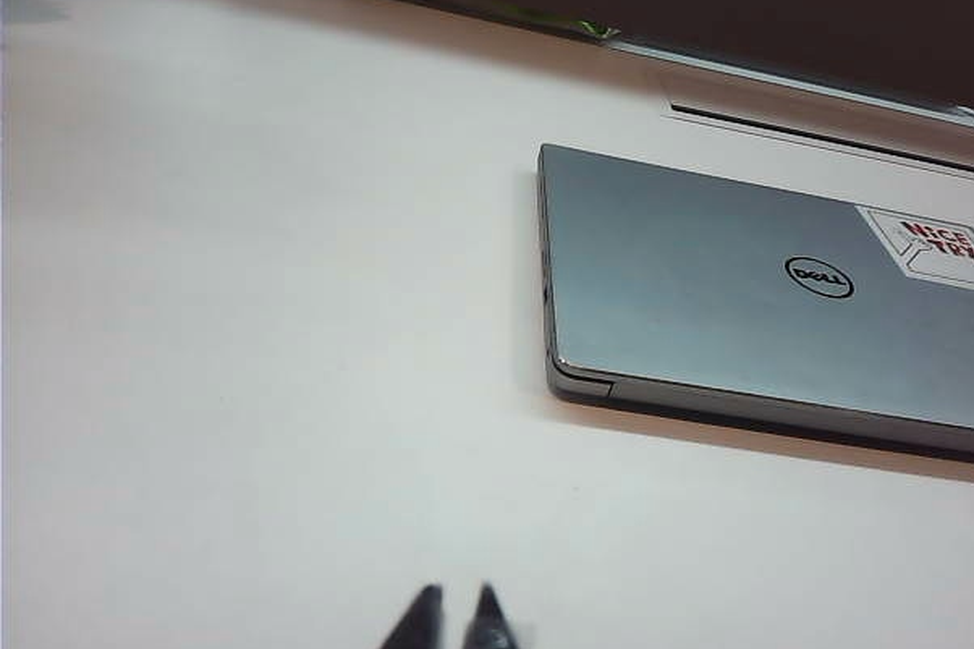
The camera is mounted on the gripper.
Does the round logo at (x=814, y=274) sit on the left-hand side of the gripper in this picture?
No
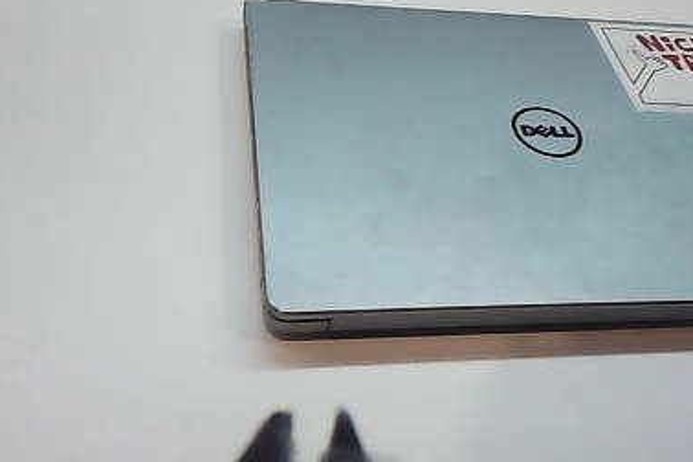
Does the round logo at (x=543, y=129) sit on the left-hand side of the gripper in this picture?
No
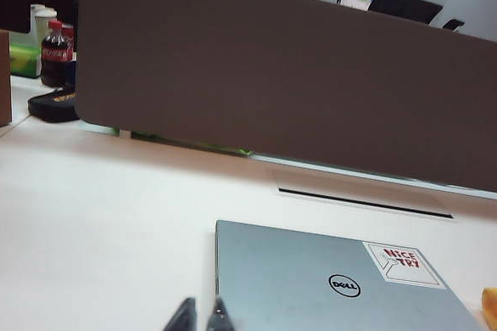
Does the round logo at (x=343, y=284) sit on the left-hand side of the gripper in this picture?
No
